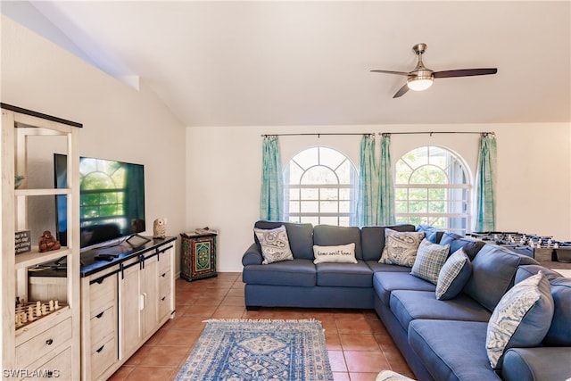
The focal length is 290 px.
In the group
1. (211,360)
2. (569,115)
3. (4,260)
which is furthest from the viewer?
(569,115)

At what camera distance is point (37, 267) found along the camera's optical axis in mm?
1905

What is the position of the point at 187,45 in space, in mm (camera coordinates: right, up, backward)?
(-1003, 1493, -2961)

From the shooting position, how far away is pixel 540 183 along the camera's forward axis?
4598 mm

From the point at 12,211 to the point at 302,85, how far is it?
10.2 ft

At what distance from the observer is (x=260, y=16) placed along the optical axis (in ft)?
8.64

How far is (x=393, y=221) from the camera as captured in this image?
456cm

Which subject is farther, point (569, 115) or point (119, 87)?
point (569, 115)

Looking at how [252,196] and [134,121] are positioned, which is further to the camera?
[252,196]

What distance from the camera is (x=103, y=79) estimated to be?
2.84m

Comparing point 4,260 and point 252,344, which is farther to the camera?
point 252,344

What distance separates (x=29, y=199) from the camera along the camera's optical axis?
6.77 ft

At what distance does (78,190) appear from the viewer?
6.21 ft

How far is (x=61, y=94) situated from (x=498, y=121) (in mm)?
5622

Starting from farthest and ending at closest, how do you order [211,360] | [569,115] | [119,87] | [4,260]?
[569,115], [119,87], [211,360], [4,260]

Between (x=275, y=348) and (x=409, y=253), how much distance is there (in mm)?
1887

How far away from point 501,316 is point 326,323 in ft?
5.91

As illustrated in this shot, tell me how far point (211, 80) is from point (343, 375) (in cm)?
339

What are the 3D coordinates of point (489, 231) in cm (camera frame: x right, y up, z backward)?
(298, -60, -421)

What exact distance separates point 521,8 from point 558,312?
102 inches

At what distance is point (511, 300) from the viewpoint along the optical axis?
1555 millimetres

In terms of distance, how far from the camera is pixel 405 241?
11.4 feet

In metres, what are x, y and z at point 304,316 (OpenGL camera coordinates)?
(0.21, -1.39, -3.19)
